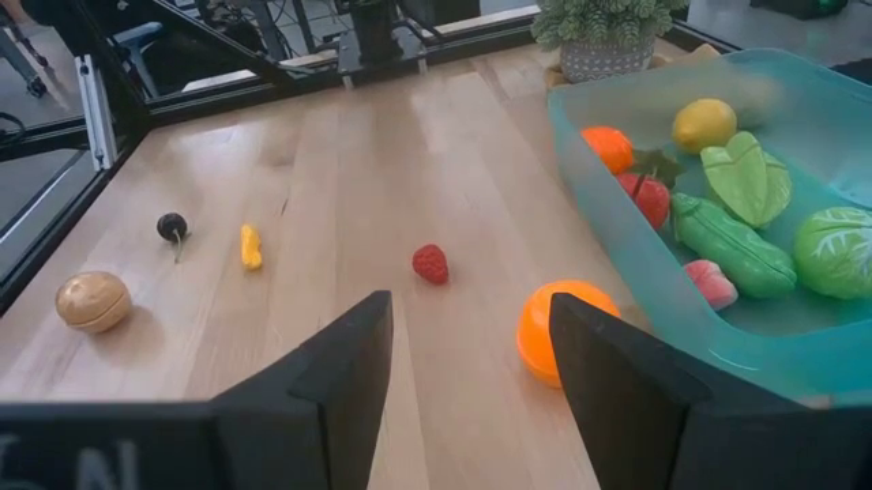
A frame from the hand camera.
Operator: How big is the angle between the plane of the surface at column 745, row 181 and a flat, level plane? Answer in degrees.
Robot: About 26°.
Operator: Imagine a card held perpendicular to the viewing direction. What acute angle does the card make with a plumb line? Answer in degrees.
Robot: About 41°.
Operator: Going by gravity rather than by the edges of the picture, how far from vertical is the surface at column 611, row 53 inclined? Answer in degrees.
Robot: About 18°.
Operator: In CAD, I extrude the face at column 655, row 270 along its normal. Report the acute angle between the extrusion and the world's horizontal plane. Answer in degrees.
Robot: About 6°.
